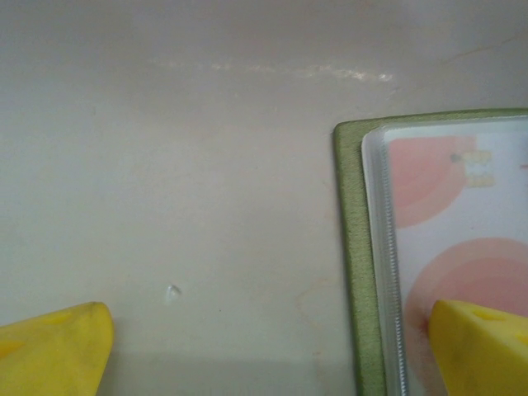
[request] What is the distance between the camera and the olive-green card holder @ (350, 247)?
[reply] Its depth is about 107 mm.
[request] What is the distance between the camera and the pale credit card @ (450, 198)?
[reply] Its depth is about 101 mm.
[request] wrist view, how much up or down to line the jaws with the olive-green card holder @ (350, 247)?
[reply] Roughly 10 mm up.
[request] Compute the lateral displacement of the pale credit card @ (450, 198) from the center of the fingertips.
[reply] From here, 57 mm to the right.
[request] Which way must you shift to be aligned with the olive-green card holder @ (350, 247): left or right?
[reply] Confirmed: right.
